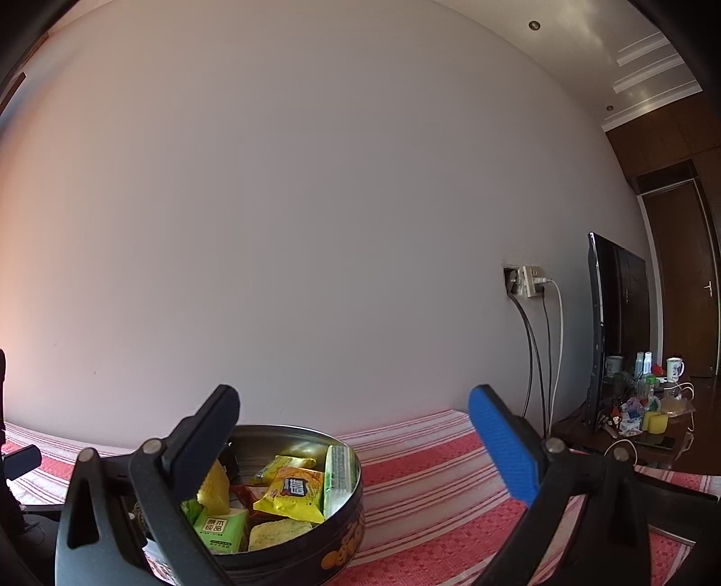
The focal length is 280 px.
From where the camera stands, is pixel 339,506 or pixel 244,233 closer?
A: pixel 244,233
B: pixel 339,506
B
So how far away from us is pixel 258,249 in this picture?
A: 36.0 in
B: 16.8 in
B
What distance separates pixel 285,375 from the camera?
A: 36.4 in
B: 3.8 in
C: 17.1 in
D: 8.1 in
C
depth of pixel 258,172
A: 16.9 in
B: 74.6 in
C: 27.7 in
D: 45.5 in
A
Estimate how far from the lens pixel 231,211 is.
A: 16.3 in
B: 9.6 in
A
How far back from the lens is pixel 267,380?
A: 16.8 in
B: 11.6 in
A
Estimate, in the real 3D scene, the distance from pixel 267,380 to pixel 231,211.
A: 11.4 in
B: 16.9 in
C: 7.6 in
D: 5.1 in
A
